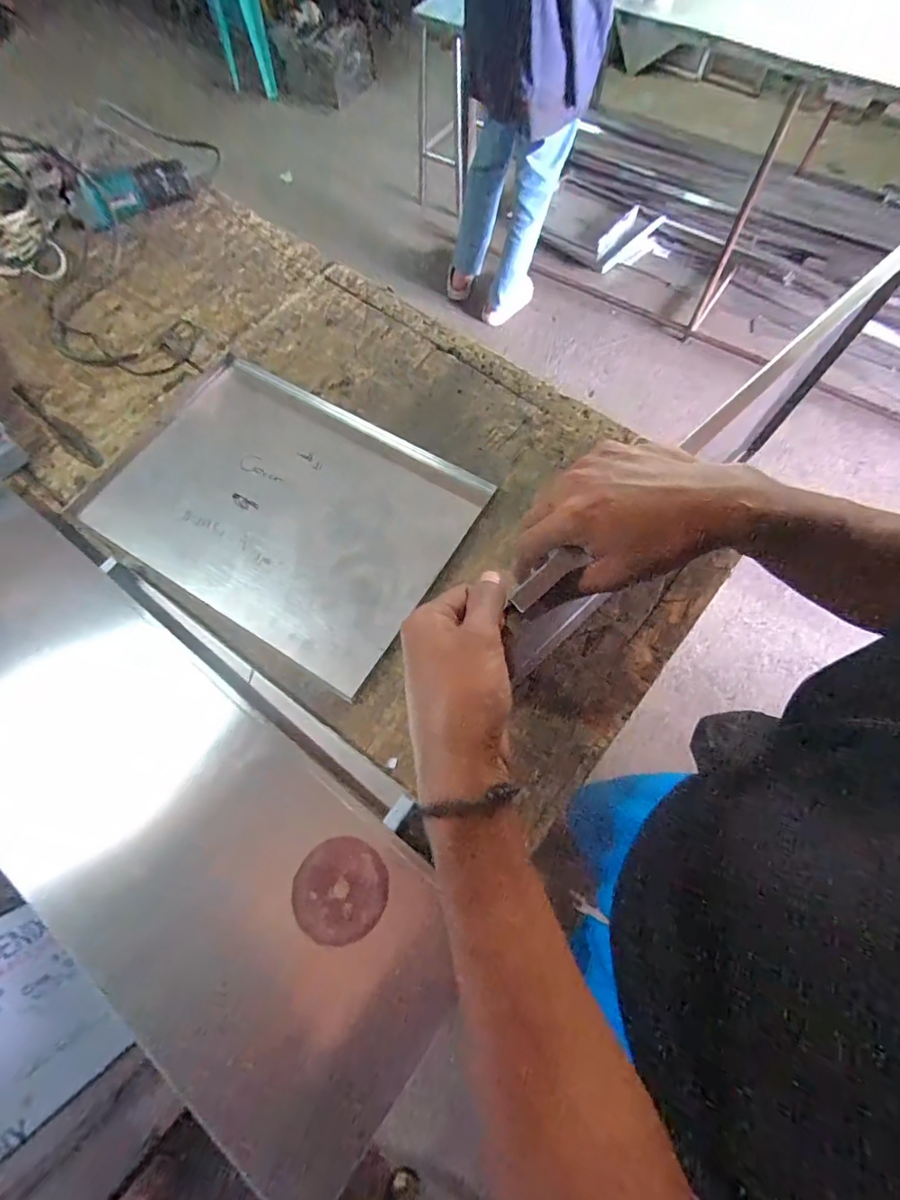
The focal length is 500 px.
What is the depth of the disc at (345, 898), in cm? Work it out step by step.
Edges: (341, 835), (341, 947)
Physical size ~ 10.9 cm
Size in pixels = 947 - 835 = 112 px
Distance = focal length * physical size / size in pixels = 500 * 10.9 / 112 = 48.7 cm
